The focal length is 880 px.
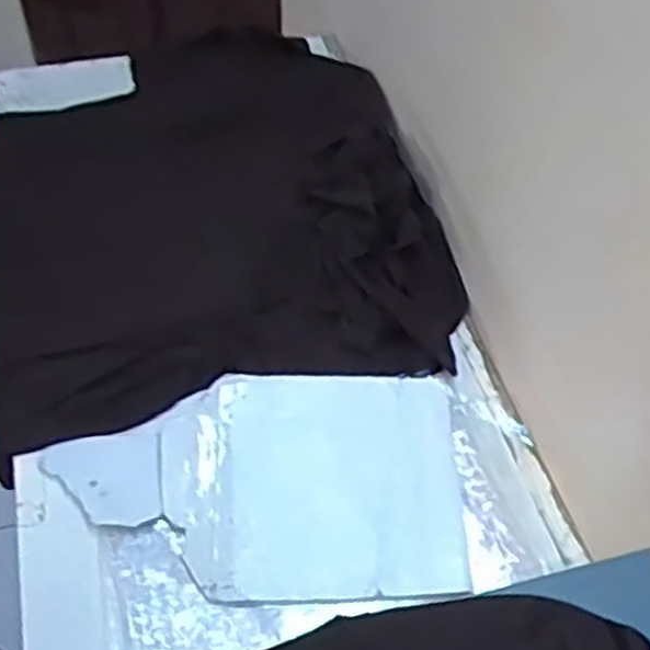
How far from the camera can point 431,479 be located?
37.82 inches

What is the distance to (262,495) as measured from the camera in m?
0.928

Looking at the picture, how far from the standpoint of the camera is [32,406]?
3.470 ft

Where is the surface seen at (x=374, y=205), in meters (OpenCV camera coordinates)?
(0.061, -0.147, 1.078)

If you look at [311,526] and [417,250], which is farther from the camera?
[417,250]

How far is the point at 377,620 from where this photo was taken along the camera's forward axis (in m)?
0.712

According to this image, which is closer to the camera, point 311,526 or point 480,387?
point 311,526

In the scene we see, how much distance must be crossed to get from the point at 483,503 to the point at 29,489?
18.94 inches

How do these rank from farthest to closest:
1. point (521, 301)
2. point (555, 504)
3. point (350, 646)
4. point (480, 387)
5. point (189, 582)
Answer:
point (521, 301)
point (480, 387)
point (555, 504)
point (189, 582)
point (350, 646)

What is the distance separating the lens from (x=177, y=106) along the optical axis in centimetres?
136.7

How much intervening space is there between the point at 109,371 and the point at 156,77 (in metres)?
0.592

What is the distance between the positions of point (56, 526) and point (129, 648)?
16.1 centimetres

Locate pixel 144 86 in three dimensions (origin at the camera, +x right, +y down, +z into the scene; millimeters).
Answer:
(-280, -370, 1370)

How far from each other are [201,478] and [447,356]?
35.0 centimetres

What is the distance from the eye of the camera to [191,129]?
1.336 meters

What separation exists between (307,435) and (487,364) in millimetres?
266

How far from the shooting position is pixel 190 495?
91.8cm

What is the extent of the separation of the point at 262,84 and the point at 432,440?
0.724 meters

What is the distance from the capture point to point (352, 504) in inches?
36.82

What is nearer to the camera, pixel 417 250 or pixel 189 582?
pixel 189 582

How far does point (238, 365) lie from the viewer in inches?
40.07

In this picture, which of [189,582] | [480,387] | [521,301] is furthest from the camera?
[521,301]

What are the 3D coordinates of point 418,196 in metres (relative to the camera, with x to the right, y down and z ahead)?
(0.128, -0.177, 1.207)
